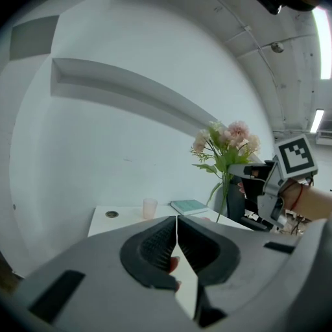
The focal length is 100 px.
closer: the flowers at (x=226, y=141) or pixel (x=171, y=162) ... flowers at (x=226, y=141)
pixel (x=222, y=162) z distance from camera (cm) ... 23
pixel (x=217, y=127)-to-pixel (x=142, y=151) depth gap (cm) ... 38
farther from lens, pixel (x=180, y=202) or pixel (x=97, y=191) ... pixel (x=180, y=202)
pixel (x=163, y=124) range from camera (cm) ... 66
